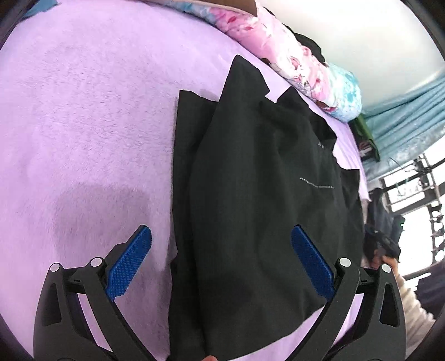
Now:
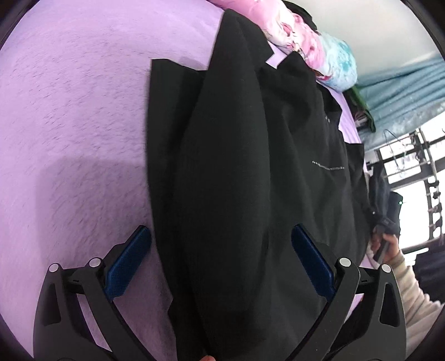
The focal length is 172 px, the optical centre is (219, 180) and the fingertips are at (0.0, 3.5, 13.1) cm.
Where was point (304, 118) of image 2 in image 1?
[293, 142]
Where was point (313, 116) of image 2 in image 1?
[301, 141]
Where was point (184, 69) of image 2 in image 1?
[202, 100]
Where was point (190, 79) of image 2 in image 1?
[206, 107]
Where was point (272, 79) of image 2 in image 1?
[269, 111]
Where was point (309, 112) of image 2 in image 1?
[297, 137]
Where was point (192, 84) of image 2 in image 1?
[208, 112]
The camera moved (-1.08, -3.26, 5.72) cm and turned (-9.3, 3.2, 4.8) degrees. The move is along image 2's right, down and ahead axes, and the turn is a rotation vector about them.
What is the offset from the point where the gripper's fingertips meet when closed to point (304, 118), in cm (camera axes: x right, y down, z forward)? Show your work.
Match in image 1: (293, 142)
Lens distortion: too large to triangulate
Estimated depth ~ 18.3 cm
Right of the camera ~ 10.4 cm
Down from the camera ~ -7.7 cm
Offset = (right, down, depth) - fingertips = (10.4, -7.7, 18.3) - (0.0, 3.5, 13.1) = (10.4, -11.2, 5.2) cm
Would closing now pinch that exact spot? no
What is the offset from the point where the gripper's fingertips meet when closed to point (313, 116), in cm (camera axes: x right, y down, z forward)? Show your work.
Match in image 1: (301, 141)
Lens distortion: too large to triangulate
Estimated depth ~ 18.4 cm
Right of the camera ~ 11.9 cm
Down from the camera ~ -8.2 cm
Offset = (right, down, depth) - fingertips = (11.9, -8.2, 18.4) - (0.0, 3.5, 13.1) = (11.9, -11.7, 5.3) cm
Would closing now pinch that exact spot? no
